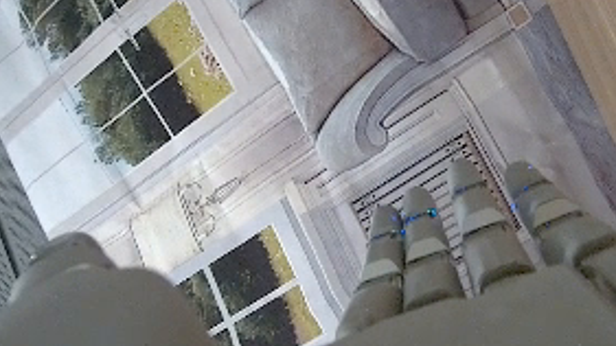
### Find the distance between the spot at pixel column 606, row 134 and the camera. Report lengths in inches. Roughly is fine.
23in

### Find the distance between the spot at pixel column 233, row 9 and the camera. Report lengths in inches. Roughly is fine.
29in

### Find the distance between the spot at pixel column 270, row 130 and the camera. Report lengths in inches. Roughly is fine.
29in

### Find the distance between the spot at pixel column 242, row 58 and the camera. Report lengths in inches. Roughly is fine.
29in

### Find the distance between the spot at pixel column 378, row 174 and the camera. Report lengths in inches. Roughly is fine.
27in

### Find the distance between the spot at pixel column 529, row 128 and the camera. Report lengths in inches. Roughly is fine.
24in

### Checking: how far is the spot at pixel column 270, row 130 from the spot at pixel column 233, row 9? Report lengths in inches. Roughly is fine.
7in

